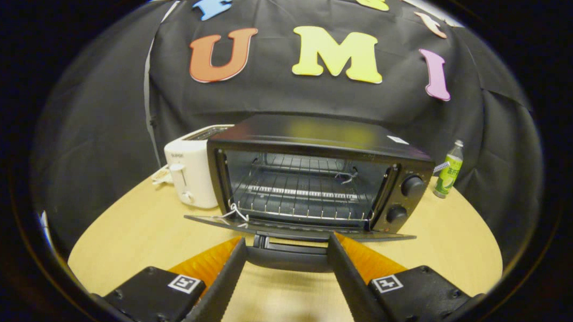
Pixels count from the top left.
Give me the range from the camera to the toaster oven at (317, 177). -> Around 41.9 centimetres.
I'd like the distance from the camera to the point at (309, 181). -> Around 40.0 centimetres.
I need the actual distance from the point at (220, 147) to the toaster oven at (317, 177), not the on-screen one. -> Around 26.3 centimetres.
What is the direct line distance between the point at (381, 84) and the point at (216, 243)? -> Around 77.2 centimetres.
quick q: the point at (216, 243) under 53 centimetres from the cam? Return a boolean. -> True
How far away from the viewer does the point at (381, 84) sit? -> Around 55.3 centimetres.
